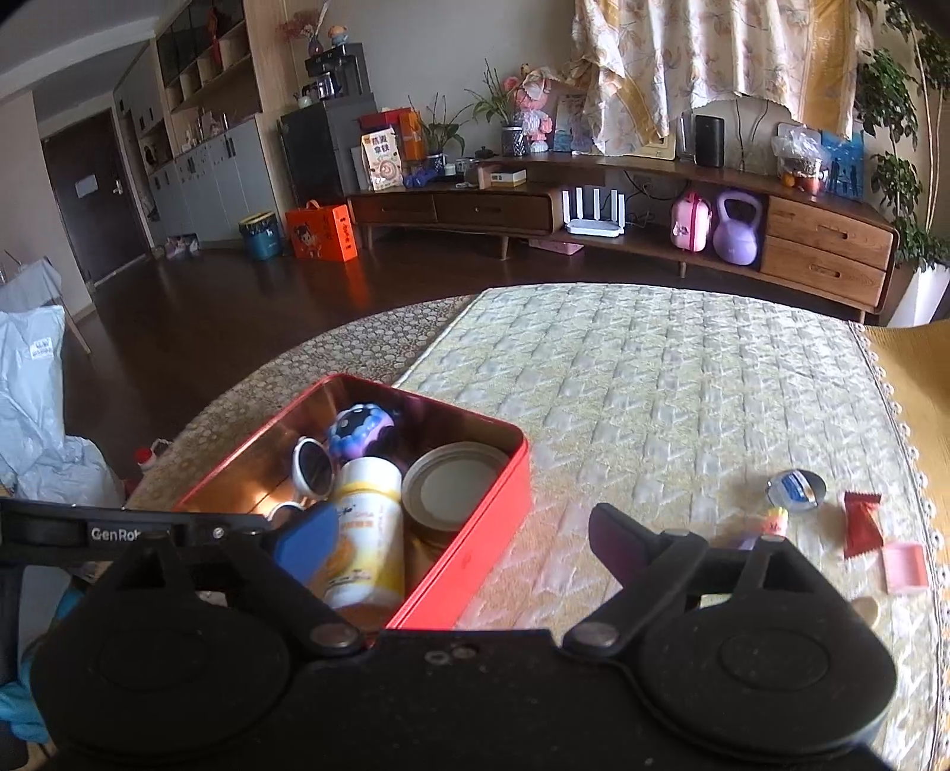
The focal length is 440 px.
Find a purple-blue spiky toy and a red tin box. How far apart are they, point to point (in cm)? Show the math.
Purple-blue spiky toy: pixel (362, 430), depth ~ 30.5 cm
Red tin box: pixel (487, 534), depth ~ 24.2 cm
Gap across the image ~ 10.1 cm
Depth gap = 30.5 - 24.2 = 6.3 cm
Distance = sqrt(gap across the image**2 + depth gap**2) = sqrt(10.1**2 + 6.3**2) = 11.9 cm
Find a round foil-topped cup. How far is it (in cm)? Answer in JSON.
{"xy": [795, 489], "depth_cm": 24.7}
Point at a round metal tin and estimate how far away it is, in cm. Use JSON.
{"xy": [454, 486], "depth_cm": 28.6}
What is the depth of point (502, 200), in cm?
170.1
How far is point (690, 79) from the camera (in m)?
1.116
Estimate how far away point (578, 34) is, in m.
1.203
